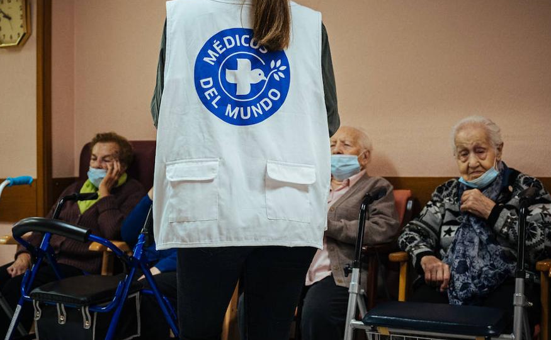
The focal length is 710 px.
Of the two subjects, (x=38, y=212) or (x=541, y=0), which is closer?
(x=541, y=0)

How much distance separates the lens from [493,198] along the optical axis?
8.97 feet

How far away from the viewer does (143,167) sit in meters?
3.51

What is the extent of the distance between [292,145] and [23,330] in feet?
5.58

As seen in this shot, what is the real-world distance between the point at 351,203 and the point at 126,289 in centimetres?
107

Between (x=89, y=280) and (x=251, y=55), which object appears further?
(x=89, y=280)

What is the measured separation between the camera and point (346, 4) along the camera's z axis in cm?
347

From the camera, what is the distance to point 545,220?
2.62 m

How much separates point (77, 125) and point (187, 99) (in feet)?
9.70

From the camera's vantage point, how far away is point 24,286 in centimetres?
238

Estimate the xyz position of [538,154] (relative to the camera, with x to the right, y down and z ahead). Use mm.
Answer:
(1128, -67, 3111)

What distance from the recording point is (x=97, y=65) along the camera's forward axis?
162 inches

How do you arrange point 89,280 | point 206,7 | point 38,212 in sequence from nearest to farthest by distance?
point 206,7 → point 89,280 → point 38,212

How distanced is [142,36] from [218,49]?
107 inches

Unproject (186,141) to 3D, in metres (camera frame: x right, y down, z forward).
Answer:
(-0.18, -0.06, 1.39)

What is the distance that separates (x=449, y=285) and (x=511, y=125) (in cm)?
90

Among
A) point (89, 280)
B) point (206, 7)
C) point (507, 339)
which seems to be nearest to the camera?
point (206, 7)

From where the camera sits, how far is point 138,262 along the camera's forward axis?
7.56 ft

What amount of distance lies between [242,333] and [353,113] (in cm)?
152

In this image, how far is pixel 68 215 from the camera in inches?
130

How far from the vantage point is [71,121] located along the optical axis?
416 centimetres

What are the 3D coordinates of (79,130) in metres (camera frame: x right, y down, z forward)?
(-1.17, -0.23, 4.17)

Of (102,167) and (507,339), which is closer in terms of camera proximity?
(507,339)
